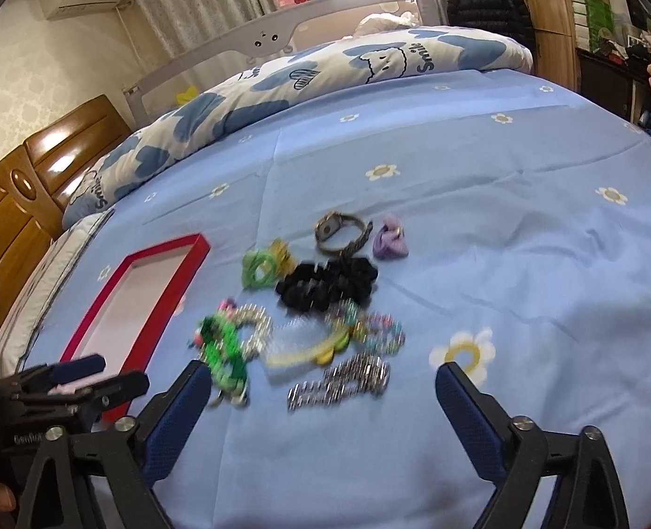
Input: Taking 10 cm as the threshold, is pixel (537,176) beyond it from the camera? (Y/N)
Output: Y.
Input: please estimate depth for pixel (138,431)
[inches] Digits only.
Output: 2.3
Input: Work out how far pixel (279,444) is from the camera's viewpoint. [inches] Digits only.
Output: 6.6
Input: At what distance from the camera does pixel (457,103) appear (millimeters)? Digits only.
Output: 545
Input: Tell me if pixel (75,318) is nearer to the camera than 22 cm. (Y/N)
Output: N.
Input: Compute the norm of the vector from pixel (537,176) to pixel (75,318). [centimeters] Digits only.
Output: 82.3
